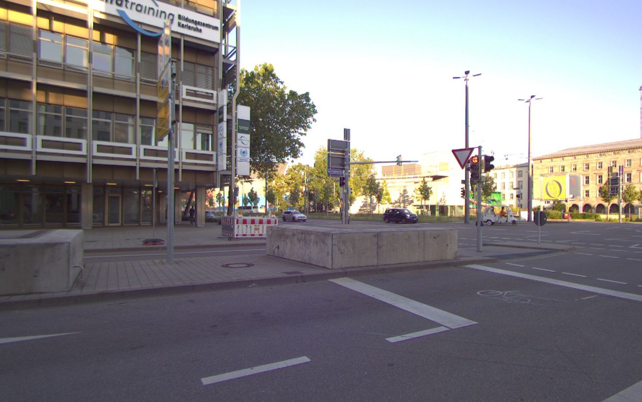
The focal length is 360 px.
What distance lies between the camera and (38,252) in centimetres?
514

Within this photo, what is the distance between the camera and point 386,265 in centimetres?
800

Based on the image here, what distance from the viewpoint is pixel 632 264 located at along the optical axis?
925 cm

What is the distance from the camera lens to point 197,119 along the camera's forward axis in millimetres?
25243

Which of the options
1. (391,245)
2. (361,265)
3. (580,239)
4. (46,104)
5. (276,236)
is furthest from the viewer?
(46,104)

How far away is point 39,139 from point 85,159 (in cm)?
262

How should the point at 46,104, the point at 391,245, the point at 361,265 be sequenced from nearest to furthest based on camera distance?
the point at 361,265 → the point at 391,245 → the point at 46,104

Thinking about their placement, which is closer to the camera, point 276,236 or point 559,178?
point 276,236

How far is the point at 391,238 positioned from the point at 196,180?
64.9 feet

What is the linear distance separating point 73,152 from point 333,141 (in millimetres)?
17015

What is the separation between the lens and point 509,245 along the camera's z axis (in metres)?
13.8

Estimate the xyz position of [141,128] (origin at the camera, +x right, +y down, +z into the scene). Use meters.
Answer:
(-13.88, -5.36, 28.05)

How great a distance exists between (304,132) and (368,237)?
27867 millimetres

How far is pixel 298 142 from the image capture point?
130 feet

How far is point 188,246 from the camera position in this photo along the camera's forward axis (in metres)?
14.7

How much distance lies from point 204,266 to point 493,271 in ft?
20.8

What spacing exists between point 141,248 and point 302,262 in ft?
27.3

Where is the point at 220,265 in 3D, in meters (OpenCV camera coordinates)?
(-2.21, 1.37, 7.97)

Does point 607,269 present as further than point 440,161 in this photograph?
No

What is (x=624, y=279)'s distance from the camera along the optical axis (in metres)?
7.56

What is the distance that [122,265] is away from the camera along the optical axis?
7.71 metres

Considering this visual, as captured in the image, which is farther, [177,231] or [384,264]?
[177,231]

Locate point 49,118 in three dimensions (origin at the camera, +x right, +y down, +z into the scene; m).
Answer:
(-18.70, -5.45, 24.88)
